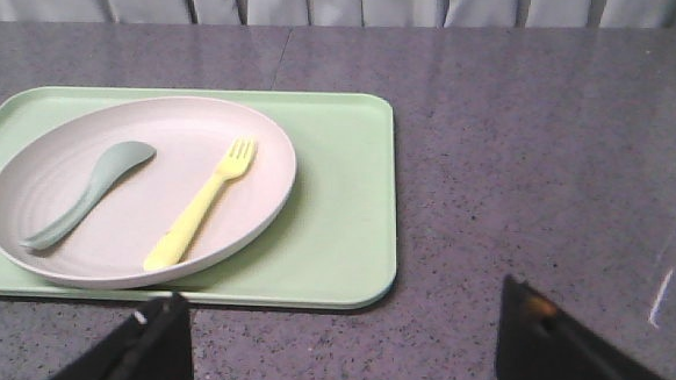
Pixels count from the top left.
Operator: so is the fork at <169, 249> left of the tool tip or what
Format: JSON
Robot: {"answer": true}
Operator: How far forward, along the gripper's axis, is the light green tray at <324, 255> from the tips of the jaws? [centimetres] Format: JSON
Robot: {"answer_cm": 25.8}
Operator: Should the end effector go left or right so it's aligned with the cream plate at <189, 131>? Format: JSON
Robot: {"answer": "left"}
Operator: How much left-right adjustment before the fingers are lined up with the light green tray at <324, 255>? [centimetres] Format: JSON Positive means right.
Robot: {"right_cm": -0.8}
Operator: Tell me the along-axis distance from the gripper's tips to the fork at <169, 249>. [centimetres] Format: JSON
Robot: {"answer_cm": 25.3}
